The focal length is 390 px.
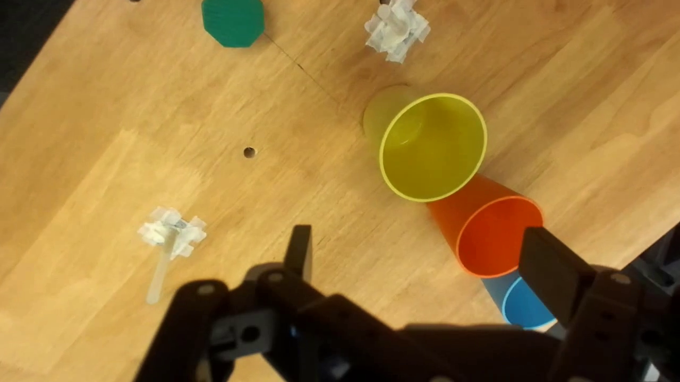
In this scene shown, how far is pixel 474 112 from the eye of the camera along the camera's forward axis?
259mm

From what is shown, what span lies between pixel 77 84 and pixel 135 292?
188 millimetres

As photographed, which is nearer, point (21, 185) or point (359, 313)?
point (359, 313)

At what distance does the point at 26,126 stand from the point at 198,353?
28.9 cm

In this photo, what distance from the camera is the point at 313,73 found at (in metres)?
0.306

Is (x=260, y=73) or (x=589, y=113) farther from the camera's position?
(x=589, y=113)

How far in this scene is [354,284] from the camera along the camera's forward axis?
41.0 centimetres

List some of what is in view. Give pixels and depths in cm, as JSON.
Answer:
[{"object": "blue cup", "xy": [523, 307], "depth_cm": 38.5}, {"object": "orange cup", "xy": [493, 242], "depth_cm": 35.8}]

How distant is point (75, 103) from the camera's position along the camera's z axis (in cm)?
28.0

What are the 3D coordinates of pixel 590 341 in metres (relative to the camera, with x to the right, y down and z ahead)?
(0.052, 0.031, 0.082)

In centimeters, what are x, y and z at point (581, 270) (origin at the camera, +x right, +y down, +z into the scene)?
(7.7, 2.5, 12.5)

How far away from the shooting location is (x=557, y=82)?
355 millimetres

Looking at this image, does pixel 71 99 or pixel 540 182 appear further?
pixel 540 182

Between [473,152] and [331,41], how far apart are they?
0.446 ft

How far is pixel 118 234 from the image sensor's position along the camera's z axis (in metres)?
0.331

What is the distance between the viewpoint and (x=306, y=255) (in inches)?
5.22

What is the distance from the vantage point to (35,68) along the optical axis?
0.872 feet

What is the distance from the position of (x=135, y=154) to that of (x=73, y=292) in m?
0.147
